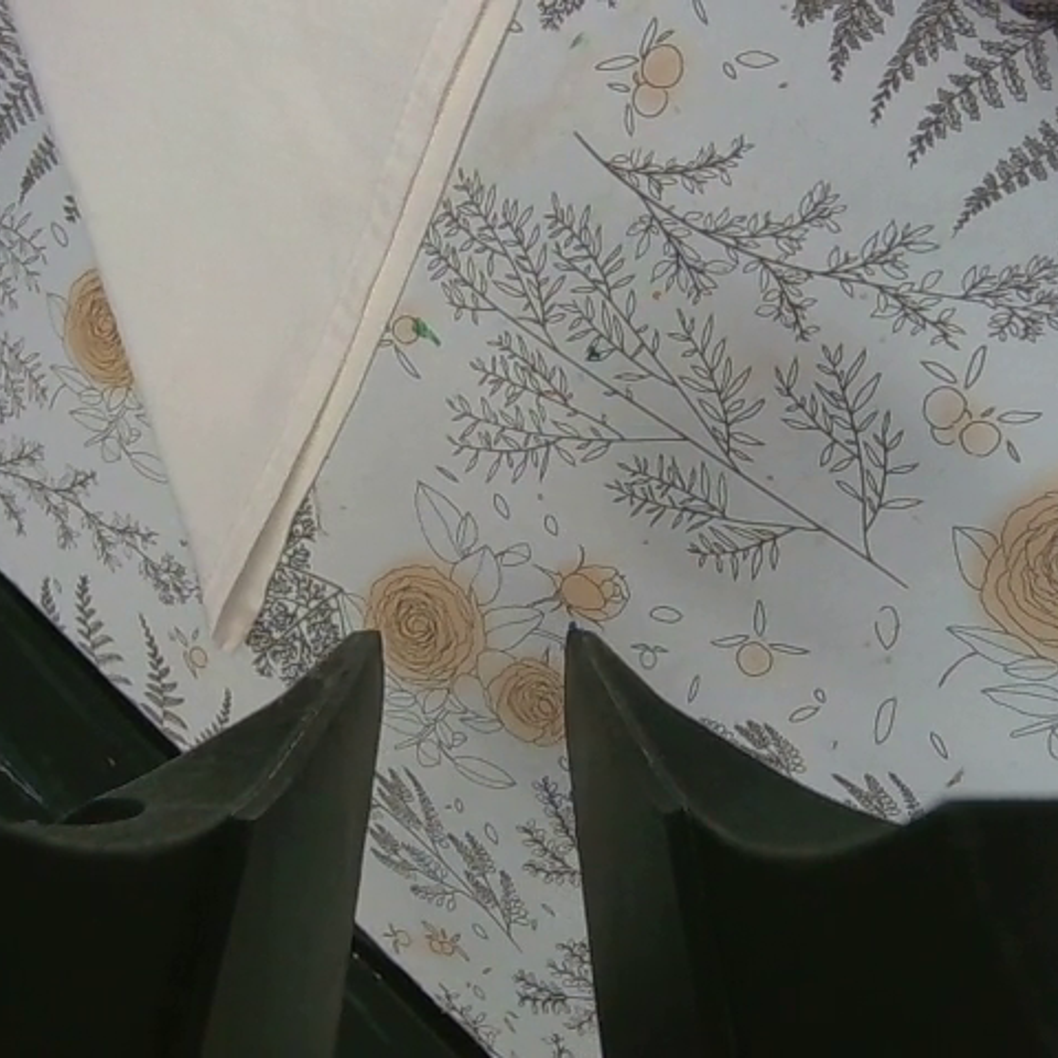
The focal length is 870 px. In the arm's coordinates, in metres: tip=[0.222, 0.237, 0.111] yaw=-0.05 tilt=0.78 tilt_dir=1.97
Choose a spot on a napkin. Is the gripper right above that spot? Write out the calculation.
Napkin: at (261, 148)
Spot straight below the gripper: (616, 549)
Gap right in the image ≈ -0.110 m
Gap up in the image ≈ 0.113 m
Image right, in the arm's axes = (cos(yaw), sin(yaw)) = (cos(-0.05), sin(-0.05)) = (0.999, -0.050)
Image up, in the arm's axes = (-sin(yaw), cos(yaw)) = (0.050, 0.999)
Move = gap right * image right + gap up * image up = -0.110 * (0.999, -0.050) + 0.113 * (0.050, 0.999) = (-0.104, 0.118) m
New position = tip + move = (0.222, 0.237) + (-0.104, 0.118) = (0.118, 0.355) m
Distance to move = sqrt((-0.104)^2 + 0.118^2) = 0.157 m
Lined up (within 0.02 m)? 0.157 >= 0.02, so no
